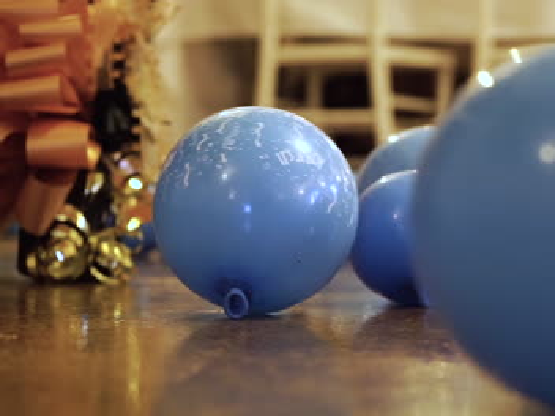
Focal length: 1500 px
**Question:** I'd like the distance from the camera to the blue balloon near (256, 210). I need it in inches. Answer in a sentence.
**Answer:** The distance between the lens and the blue balloon near (256, 210) is 58.8 in.

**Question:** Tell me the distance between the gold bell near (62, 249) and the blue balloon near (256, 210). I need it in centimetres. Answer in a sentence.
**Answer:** The direct distance between the gold bell near (62, 249) and the blue balloon near (256, 210) works out to 48.0 cm.

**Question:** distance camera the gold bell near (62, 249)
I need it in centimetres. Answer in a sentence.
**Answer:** Along the camera's viewing axis, the gold bell near (62, 249) is 188.5 cm out.

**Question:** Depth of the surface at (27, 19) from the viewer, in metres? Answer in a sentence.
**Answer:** The surface at (27, 19) appears at a camera distance of 1.789 m.

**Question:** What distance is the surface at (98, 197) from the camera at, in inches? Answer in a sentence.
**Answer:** The surface at (98, 197) is at a depth of 75.6 in.

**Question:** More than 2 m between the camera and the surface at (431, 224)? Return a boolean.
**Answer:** false

